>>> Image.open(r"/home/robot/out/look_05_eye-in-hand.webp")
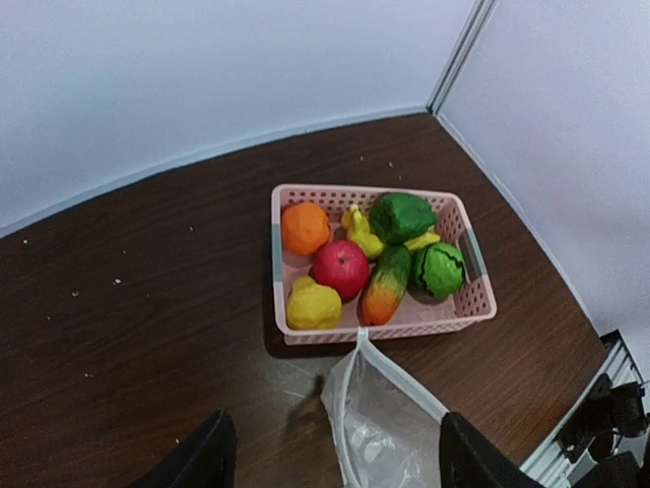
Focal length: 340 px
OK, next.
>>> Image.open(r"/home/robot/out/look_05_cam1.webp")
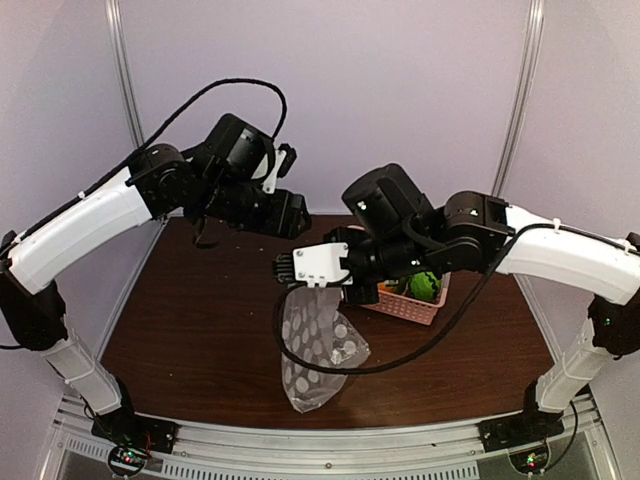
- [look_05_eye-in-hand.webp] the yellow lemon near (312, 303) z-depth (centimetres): 40.3
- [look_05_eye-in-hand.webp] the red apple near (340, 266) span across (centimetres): 7.6
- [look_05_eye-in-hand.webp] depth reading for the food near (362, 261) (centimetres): 44.5
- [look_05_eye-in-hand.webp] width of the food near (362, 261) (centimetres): 7.4
